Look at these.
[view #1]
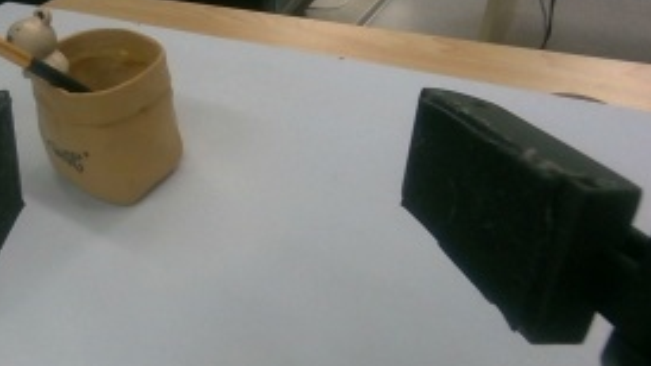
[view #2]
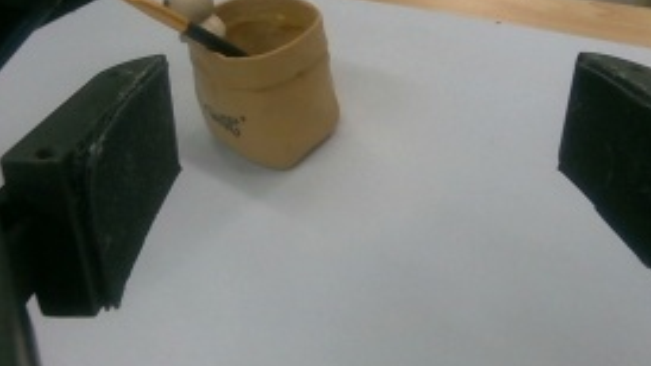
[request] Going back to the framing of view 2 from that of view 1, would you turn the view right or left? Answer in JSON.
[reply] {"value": "left"}
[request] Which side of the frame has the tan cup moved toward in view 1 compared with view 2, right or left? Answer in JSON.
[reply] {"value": "left"}
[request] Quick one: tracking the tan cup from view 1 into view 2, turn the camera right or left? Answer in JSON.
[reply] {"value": "right"}
